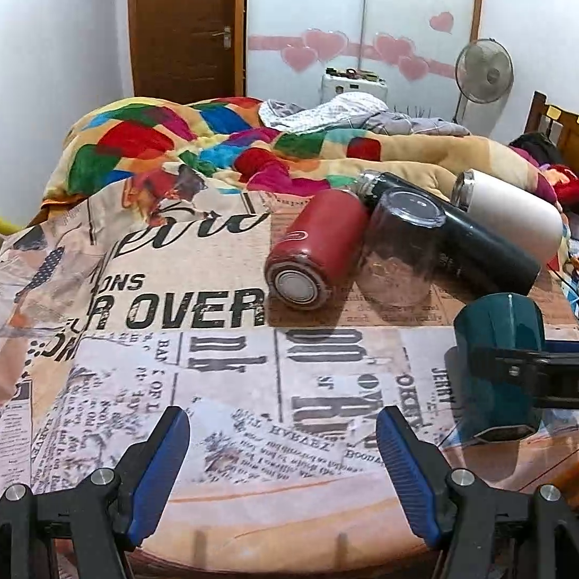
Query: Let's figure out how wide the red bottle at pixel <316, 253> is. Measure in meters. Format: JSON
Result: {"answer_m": 0.056}
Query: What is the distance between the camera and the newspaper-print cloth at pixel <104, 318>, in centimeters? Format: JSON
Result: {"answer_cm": 26.1}
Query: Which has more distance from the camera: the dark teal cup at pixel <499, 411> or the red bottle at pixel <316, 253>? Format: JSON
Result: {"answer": "red bottle"}
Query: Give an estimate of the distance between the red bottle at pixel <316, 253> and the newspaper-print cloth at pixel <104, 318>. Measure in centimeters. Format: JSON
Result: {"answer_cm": 19.2}
